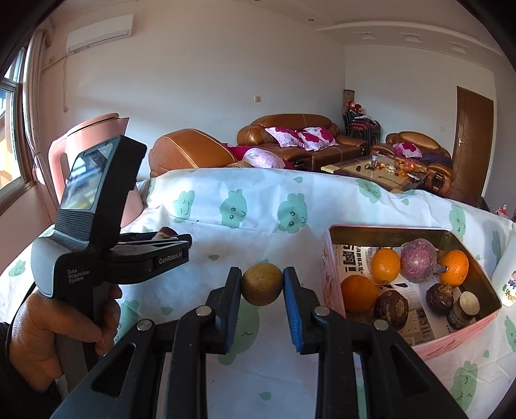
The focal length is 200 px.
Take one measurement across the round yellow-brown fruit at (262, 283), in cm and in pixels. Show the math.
True size ≈ 2.6 cm
Edges: (262, 263), (262, 306)
Apparent size = 306 − 263 = 43 px
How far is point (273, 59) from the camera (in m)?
2.283
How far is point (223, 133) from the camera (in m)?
2.405
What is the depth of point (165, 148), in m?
1.275
